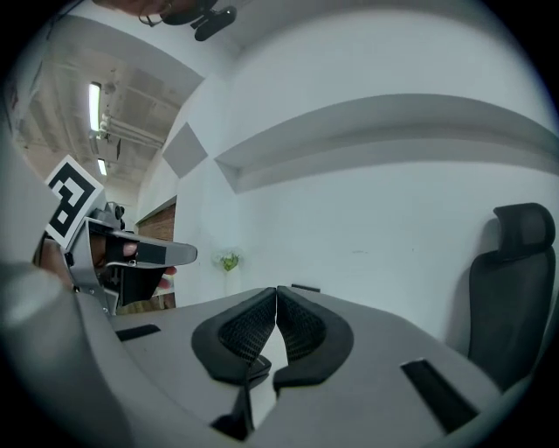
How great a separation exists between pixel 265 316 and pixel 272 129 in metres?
0.528

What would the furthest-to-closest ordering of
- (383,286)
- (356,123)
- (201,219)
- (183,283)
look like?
(183,283), (201,219), (356,123), (383,286)

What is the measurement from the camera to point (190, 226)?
0.582 m

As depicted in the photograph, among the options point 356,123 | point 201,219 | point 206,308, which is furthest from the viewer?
point 201,219

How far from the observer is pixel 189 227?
1.926 ft

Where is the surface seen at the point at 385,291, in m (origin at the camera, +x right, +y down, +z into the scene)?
(0.343, 0.226, 0.327)

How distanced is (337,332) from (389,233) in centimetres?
44.5

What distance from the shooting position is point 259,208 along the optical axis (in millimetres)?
607

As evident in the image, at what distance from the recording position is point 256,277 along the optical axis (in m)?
0.576

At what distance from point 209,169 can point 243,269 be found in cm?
51.9

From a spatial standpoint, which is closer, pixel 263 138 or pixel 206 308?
pixel 206 308

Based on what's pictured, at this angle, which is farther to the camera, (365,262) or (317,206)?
(317,206)

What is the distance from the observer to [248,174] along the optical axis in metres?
0.669

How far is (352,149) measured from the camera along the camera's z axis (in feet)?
1.385

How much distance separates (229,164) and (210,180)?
0.144m

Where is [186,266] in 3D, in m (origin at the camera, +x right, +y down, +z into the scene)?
(-0.477, 0.230, 0.580)

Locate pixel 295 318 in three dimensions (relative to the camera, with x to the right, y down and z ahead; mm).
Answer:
(11, 62, 74)

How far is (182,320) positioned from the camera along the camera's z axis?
0.154 ft

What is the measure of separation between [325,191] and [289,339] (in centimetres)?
46.6

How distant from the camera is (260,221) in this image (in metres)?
0.596

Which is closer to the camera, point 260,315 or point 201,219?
point 260,315

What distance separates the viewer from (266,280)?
54.7cm

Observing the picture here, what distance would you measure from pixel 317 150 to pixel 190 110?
65.3cm
